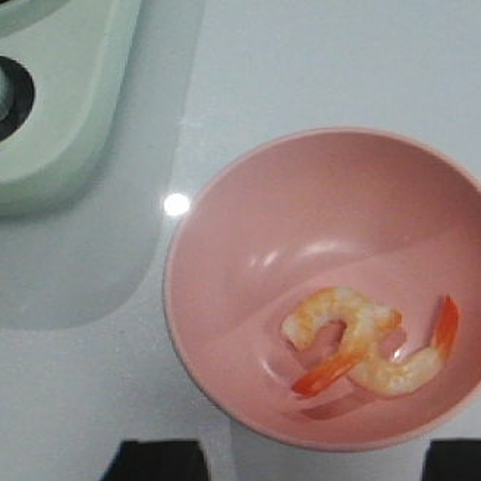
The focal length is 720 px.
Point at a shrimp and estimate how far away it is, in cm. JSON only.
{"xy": [383, 376], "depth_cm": 29.6}
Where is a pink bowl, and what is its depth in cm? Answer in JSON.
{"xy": [364, 210], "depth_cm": 31.8}
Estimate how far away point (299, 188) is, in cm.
31.1
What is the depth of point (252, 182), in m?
0.301
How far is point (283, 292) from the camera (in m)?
0.322
